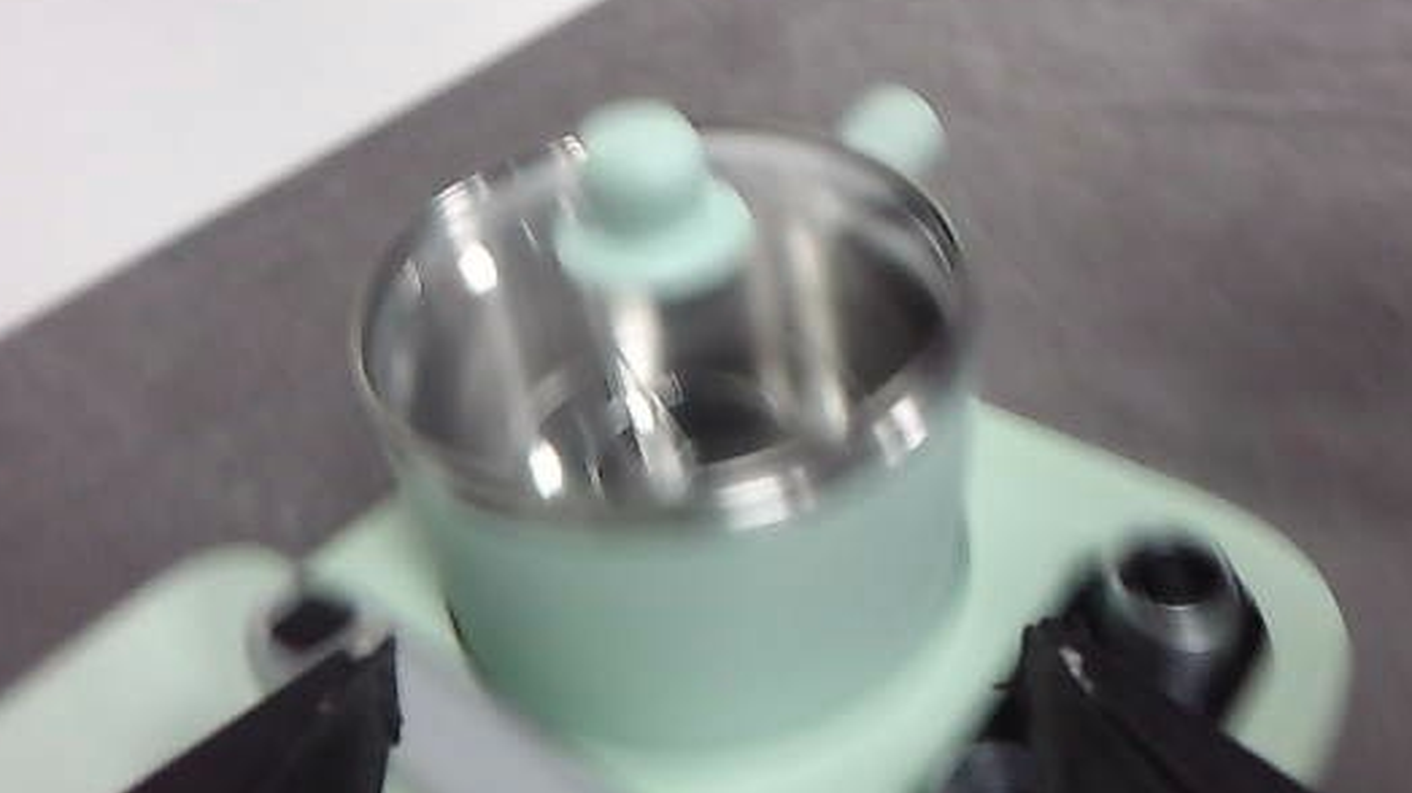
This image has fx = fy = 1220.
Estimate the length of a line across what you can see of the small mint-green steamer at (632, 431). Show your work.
Real size ≈ 14.2 cm
Opposite edges: (397, 478), (971, 365)
Size in the image = √((971 - 397)² + (478 - 365)²) = 585 px
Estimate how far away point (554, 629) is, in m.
0.29
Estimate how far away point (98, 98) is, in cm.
59.7
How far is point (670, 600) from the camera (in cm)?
27.5
